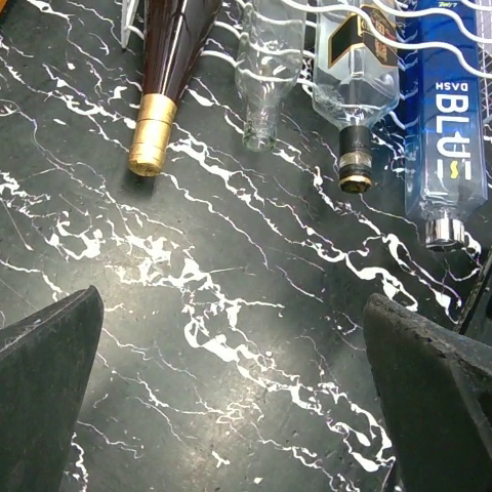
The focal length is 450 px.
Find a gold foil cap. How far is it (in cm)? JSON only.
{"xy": [158, 110], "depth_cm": 35.8}
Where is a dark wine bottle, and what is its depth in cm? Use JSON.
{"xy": [178, 25], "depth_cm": 37.9}
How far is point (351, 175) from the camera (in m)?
0.389
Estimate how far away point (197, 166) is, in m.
0.408
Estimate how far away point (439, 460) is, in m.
0.094
